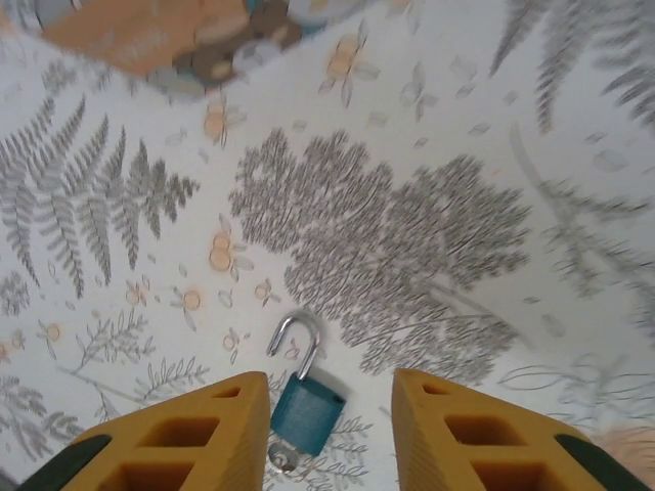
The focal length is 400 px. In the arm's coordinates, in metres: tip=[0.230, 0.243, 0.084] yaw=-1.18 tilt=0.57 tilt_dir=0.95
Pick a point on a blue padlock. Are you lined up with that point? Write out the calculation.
Blue padlock: pixel (305, 412)
Spot straight below the gripper: (386, 333)
Gap right in the image ≈ -0.031 m
Gap up in the image ≈ -0.031 m
Image right, in the arm's axes = (cos(yaw), sin(yaw)) = (cos(-1.18), sin(-1.18)) = (0.381, -0.925)
Image up, in the arm's axes = (-sin(yaw), cos(yaw)) = (0.925, 0.381)
Move = gap right × image right + gap up × image up = -0.031 × (0.381, -0.925) + (-0.031) × (0.925, 0.381) = (-0.040, 0.017) m
Goal = tip + move = (0.230, 0.243) + (-0.040, 0.017) = (0.190, 0.260) m
Length of the move = √((-0.040)² + 0.017²) = 0.043 m
Lined up (within 0.02 m)? 0.043 ≥ 0.02, so no
